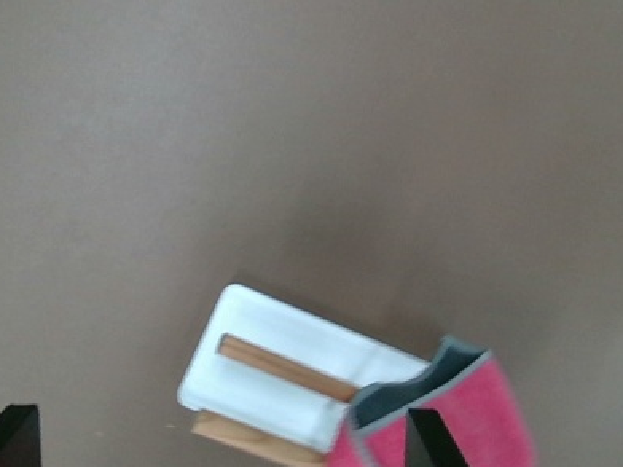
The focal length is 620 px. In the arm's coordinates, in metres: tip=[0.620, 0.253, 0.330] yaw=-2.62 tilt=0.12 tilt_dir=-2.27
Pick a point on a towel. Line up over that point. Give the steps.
Towel: at (462, 384)
Going straight down, the gripper lands at: (207, 242)
Offset right in the image ≈ 0.173 m
Offset up in the image ≈ -0.092 m
Image right, in the arm's axes = (cos(yaw), sin(yaw)) = (cos(-2.62), sin(-2.62)) = (-0.867, -0.498)
Image up, in the arm's axes = (-sin(yaw), cos(yaw)) = (0.498, -0.867)
Move = offset right × image right + offset up × image up = 0.173 × (-0.867, -0.498) + (-0.092) × (0.498, -0.867) = (-0.196, -0.006) m
New position = tip + move = (0.620, 0.253) + (-0.196, -0.006) = (0.424, 0.247) m
Distance to move = √((-0.196)² + (-0.006)²) = 0.196 m
Lined up before moving (within 0.02 m)? 0.196 ≥ 0.02, so no
